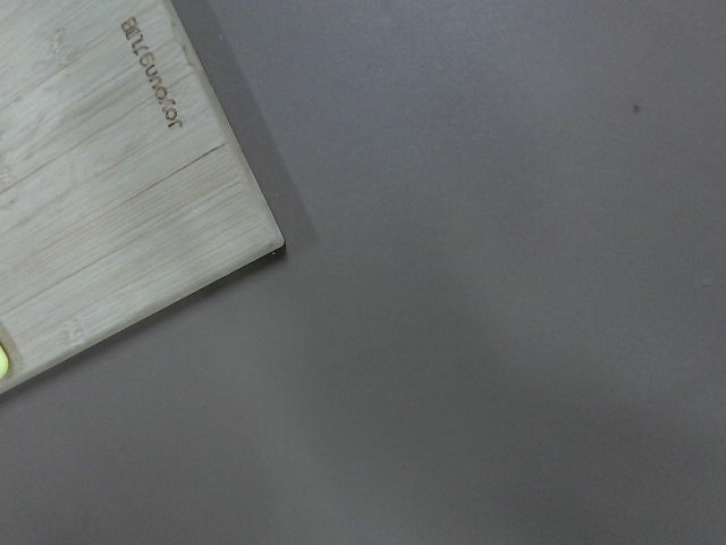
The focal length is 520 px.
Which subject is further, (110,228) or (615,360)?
(110,228)

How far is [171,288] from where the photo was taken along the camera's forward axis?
0.312 m

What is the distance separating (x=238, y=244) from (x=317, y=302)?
5.7cm

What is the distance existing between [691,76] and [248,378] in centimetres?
29.4

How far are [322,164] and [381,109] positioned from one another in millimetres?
46

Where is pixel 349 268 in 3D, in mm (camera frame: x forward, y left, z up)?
(306, 8, 1)

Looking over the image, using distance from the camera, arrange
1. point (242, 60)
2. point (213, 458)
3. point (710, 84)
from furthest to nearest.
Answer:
point (213, 458) > point (242, 60) > point (710, 84)

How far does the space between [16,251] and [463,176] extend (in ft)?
0.925

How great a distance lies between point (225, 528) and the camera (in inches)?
13.20

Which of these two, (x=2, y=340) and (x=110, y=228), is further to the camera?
(x=2, y=340)

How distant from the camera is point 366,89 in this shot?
29.7cm

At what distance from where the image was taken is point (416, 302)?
300mm

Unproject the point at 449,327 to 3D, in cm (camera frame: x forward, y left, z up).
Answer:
(29.7, -4.8, -3.2)

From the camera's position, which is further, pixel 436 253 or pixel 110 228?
pixel 110 228

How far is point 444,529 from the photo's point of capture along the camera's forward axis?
0.305 metres

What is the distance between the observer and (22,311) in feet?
1.099

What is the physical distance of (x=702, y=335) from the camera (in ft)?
0.884

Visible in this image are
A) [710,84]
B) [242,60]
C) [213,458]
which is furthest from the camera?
[213,458]

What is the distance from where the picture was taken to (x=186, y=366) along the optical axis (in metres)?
0.333

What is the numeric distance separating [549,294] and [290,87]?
18.8 cm

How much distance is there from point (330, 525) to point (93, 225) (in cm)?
23.3

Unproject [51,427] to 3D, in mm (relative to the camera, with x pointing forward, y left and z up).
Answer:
(357, 214, -107)

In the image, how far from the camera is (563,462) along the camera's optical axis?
0.289 meters
